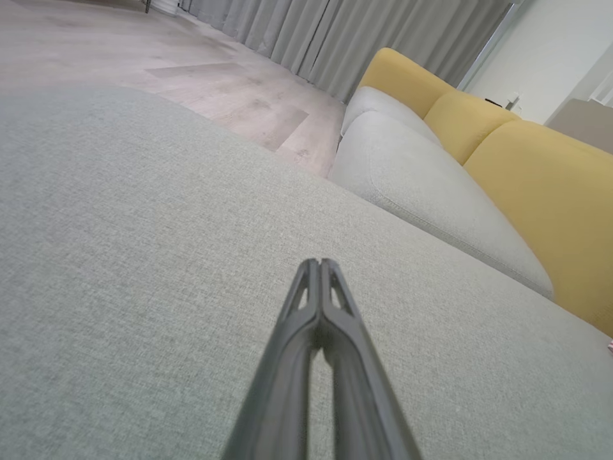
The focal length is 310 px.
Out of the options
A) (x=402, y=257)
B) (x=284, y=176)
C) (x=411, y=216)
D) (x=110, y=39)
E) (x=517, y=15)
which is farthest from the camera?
(x=517, y=15)

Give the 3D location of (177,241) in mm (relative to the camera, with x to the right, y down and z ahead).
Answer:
(-88, 8, 216)

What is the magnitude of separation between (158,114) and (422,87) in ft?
8.563

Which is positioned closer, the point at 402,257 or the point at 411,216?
the point at 402,257

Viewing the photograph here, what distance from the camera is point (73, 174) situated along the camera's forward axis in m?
0.226

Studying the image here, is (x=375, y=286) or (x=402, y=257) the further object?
(x=402, y=257)

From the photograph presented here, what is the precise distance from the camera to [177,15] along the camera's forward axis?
9.562 ft

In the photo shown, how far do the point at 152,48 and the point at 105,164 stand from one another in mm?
1946

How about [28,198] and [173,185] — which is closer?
[28,198]

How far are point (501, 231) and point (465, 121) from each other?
1312 mm

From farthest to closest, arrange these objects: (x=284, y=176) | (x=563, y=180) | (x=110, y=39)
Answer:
(x=110, y=39) → (x=563, y=180) → (x=284, y=176)

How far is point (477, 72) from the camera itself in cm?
288.0

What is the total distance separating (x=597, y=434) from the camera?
250 mm

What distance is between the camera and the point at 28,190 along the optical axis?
199 millimetres

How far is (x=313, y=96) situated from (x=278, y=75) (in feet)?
1.199

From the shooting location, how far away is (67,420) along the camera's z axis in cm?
12.2

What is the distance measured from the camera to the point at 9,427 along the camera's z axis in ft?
0.372

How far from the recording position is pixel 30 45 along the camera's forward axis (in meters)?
1.165

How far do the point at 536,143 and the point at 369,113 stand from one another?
693mm

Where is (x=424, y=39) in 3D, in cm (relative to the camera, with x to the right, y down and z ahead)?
(117.1, -188.2, 307.5)

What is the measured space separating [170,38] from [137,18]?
0.279 m

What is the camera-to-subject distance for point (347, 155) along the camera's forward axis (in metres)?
1.041

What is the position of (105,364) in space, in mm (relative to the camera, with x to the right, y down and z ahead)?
(-94, 63, 143)
